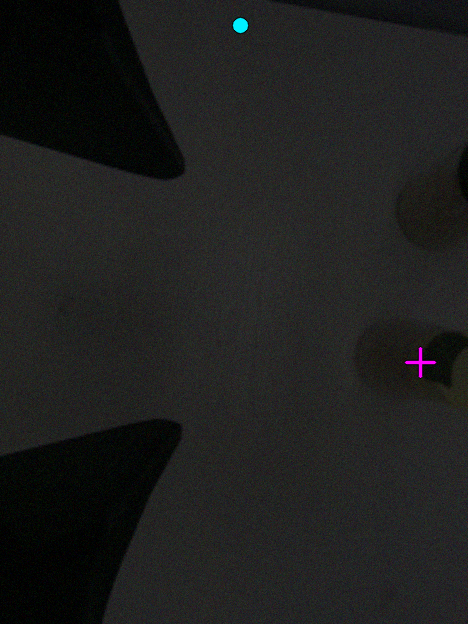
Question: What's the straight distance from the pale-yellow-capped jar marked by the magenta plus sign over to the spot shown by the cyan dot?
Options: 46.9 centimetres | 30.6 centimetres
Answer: 30.6 centimetres

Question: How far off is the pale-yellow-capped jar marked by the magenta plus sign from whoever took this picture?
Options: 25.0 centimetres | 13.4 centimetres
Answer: 25.0 centimetres

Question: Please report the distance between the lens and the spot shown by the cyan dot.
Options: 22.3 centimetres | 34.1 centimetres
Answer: 34.1 centimetres

